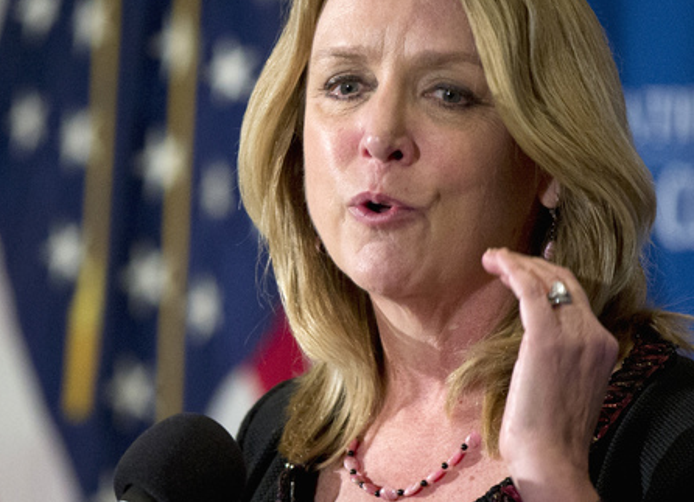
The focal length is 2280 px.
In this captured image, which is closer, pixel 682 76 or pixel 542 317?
pixel 542 317

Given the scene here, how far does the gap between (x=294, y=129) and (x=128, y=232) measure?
3.36m

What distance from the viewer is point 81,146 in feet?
23.8

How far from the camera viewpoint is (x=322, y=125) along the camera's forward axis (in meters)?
3.32

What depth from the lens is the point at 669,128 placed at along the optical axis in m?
5.69

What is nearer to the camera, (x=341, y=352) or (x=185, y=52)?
(x=341, y=352)

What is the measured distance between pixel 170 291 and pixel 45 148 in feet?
2.36

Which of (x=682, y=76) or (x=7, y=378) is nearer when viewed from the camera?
(x=682, y=76)

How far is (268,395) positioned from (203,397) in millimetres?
2734

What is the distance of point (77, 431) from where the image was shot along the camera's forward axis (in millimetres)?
7076

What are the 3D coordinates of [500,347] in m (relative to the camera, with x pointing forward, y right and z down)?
(3.15, 0.21, 0.13)

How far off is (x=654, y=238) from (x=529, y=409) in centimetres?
334

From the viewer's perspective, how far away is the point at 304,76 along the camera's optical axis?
3.68 m

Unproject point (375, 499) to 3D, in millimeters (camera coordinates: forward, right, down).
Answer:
(3230, 41, 352)

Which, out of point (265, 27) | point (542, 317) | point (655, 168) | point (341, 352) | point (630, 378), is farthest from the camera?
point (265, 27)

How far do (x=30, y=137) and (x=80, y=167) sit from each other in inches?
8.7

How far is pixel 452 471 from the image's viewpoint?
10.3 ft

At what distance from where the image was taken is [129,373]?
23.1ft

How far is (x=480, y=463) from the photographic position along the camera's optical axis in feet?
10.1

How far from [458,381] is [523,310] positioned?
803mm

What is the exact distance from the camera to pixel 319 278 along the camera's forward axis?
381 cm

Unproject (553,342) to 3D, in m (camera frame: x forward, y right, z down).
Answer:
(2.39, 0.22, 0.10)

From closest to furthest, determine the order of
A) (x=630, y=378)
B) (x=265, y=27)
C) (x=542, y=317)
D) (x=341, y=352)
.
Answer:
(x=542, y=317) < (x=630, y=378) < (x=341, y=352) < (x=265, y=27)
